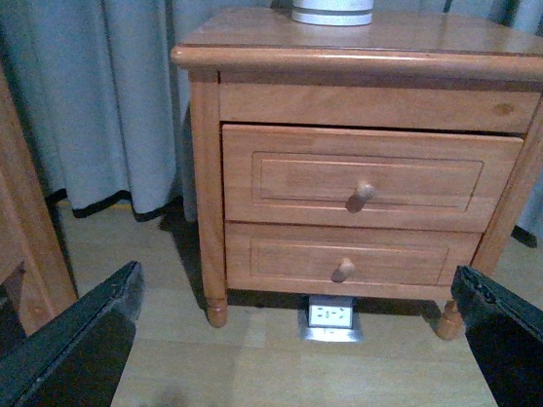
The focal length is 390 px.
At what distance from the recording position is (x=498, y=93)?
1.357 feet

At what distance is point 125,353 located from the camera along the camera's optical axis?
0.300ft

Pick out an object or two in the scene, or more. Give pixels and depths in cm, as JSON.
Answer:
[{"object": "small wooden knob", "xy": [362, 195], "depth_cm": 48.7}, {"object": "floor socket", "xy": [330, 317], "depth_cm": 70.6}, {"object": "honey-brown nightstand", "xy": [206, 153], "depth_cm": 46.3}]

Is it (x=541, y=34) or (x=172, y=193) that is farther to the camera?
(x=172, y=193)

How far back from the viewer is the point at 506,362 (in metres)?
0.084

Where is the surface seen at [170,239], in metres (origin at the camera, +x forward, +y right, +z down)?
(0.871, -0.228, 0.080)

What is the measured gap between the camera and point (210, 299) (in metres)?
0.636

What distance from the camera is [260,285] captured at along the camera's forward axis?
2.038ft

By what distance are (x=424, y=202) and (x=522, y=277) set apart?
1.595ft

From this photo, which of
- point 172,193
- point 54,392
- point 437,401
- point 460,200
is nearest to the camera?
point 54,392

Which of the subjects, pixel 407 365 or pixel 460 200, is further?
pixel 407 365

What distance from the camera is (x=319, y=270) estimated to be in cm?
58.5

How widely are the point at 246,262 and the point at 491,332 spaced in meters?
0.510

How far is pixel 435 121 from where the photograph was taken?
43.4 cm

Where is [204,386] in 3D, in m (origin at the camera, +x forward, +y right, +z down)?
(0.602, -0.105, 0.284)

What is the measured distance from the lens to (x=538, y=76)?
0.395m

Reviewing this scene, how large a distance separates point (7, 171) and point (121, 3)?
1.285ft

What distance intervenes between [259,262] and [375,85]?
0.303 metres
